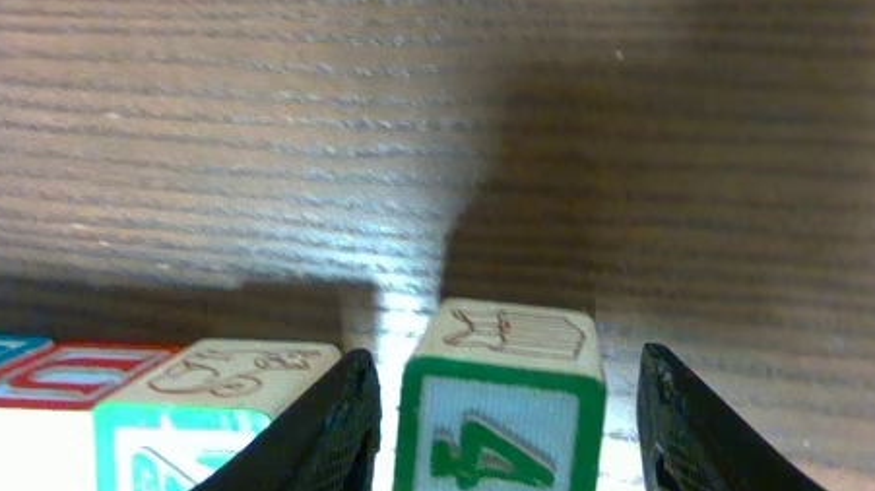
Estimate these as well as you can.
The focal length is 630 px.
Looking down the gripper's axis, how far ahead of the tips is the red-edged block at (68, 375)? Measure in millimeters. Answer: Estimated 14 millimeters.
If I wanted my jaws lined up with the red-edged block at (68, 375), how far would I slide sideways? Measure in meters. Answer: Roughly 0.076 meters left for the red-edged block at (68, 375).
